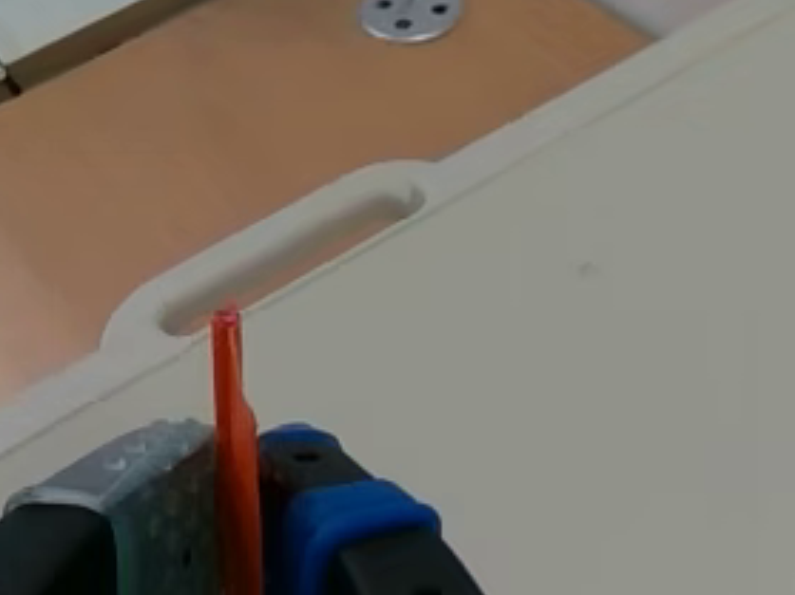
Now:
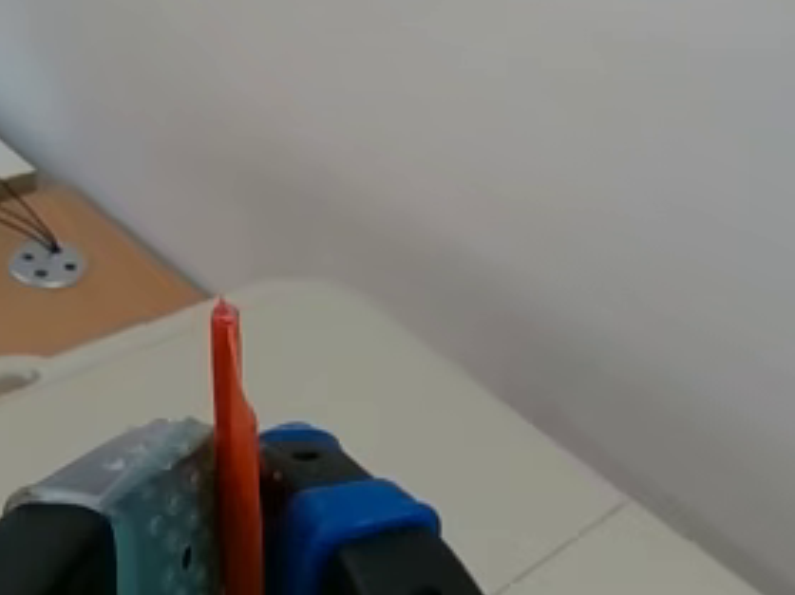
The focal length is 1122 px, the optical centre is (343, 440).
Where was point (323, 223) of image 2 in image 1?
out of view
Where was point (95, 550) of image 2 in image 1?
on the gripper
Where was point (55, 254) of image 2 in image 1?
out of view
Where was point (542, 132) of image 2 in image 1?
out of view
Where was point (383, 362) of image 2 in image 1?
out of view
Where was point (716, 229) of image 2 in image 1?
out of view
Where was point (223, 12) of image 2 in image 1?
out of view
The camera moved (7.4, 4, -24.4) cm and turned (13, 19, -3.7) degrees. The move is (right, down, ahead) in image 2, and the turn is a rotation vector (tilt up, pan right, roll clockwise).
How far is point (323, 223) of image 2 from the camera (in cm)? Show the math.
Same point in image 1: out of view, so can't triangulate
Estimated depth ≈ 91.3 cm
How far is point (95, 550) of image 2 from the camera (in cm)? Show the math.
Same point in image 1: it moves with the camera, so can't triangulate
Estimated depth ≈ 9.8 cm
